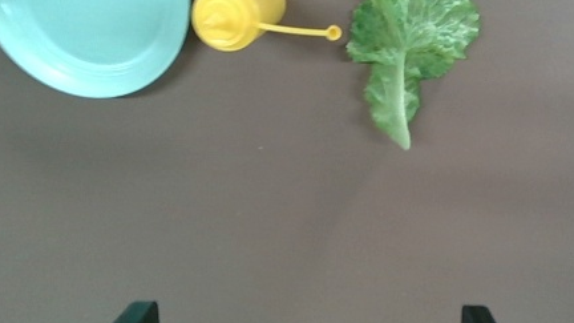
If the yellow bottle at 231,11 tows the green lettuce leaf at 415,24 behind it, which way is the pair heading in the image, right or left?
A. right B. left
B
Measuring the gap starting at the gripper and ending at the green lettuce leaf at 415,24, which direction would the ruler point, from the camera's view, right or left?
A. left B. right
B
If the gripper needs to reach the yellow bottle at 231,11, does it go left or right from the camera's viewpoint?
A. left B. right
A
